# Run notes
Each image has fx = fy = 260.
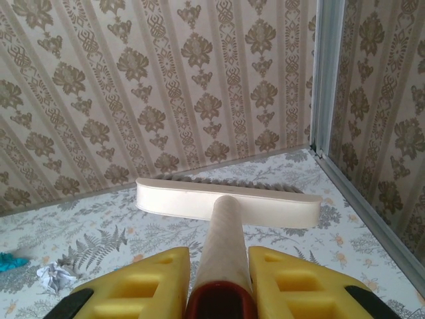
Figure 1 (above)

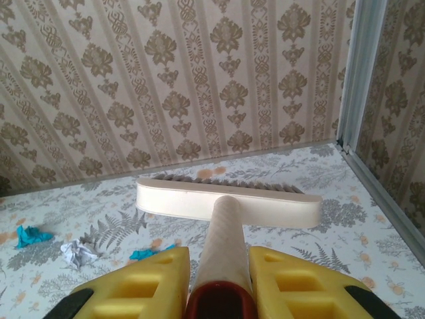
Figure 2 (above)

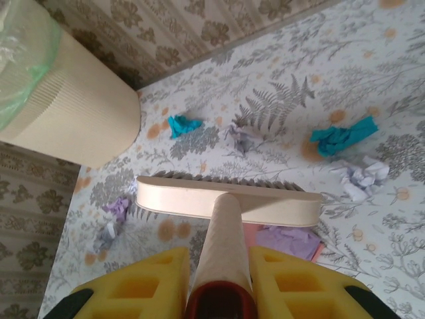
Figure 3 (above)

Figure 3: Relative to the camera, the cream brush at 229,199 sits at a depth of 18.4cm.
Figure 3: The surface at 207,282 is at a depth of 7.3cm.
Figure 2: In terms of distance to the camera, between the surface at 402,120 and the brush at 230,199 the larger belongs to the surface at 402,120.
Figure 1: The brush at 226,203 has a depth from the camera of 17.6cm.
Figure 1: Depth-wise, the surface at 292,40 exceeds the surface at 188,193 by 37.6cm.
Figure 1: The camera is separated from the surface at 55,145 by 63.8cm.
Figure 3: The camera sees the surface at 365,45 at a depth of 39.4cm.
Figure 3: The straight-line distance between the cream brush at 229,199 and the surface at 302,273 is 11.5cm.
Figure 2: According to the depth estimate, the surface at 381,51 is 51.8cm from the camera.
